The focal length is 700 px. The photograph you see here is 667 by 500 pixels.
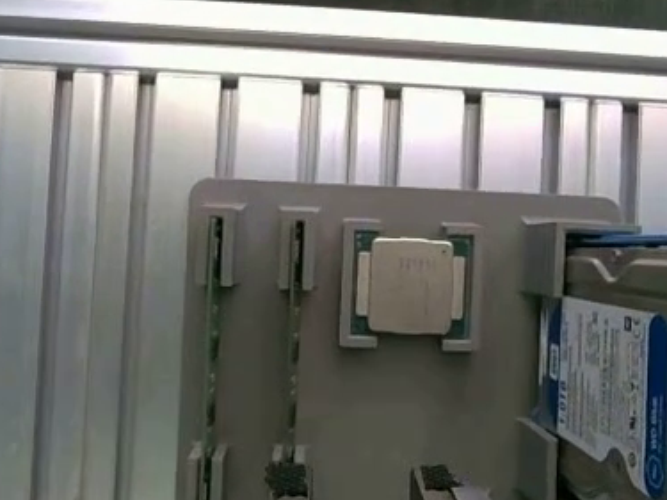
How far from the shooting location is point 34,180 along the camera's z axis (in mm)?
334

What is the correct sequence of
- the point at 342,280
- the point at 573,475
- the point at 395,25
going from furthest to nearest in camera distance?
the point at 395,25 > the point at 342,280 > the point at 573,475

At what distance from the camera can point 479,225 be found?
13.23 inches

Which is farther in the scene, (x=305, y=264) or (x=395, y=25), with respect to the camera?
(x=395, y=25)

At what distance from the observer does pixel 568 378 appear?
0.294 meters

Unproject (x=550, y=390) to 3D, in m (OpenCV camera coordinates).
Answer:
(0.096, 0.062, 0.313)

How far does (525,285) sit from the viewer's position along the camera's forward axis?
33.2 cm

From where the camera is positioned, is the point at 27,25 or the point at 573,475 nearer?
the point at 573,475

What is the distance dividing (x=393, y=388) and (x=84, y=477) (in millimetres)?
154

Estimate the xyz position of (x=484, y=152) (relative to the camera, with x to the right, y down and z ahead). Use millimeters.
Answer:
(74, -48, 343)

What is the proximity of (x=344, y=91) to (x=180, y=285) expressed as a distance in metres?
0.123

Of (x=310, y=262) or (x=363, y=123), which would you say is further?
(x=363, y=123)

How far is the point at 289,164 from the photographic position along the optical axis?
0.339m

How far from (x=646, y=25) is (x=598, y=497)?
45.97 inches

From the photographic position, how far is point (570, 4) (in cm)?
121.3

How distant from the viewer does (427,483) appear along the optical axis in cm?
13.5

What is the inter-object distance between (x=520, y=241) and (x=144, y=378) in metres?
0.191

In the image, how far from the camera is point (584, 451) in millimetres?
276

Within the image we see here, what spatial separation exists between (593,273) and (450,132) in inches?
4.14

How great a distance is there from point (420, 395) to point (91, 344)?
0.159 meters

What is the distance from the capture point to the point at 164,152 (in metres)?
0.336

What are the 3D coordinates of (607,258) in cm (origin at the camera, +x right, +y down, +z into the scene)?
(10.3, 0.3, 26.3)

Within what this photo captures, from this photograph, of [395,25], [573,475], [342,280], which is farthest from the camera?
[395,25]
